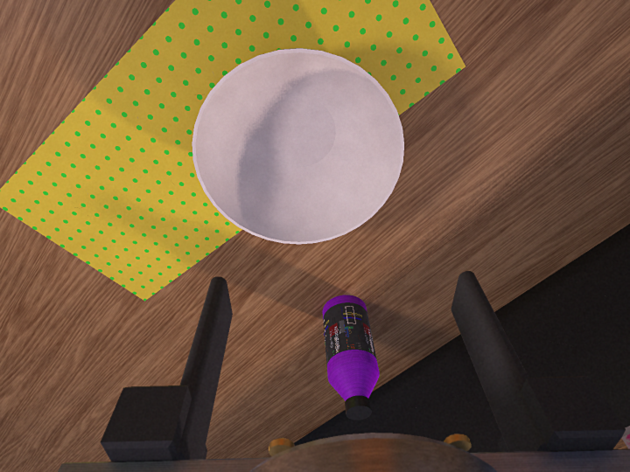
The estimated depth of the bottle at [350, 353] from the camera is 50 cm.
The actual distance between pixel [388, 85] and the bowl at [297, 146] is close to 11 cm.
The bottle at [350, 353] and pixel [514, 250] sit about 26 cm from each other.
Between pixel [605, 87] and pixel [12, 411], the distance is 98 cm.
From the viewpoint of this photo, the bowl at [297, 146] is 44 cm away.
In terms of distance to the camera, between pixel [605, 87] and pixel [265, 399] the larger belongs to pixel [265, 399].
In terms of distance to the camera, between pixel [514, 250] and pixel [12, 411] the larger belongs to pixel [12, 411].
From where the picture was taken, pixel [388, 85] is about 41 cm away.
